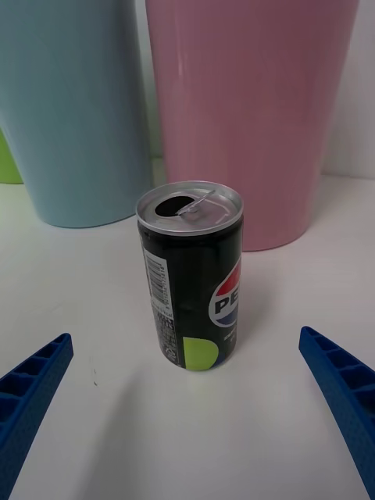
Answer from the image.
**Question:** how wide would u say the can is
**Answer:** About 1.9 inches

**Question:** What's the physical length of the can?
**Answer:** About 4.4 inches

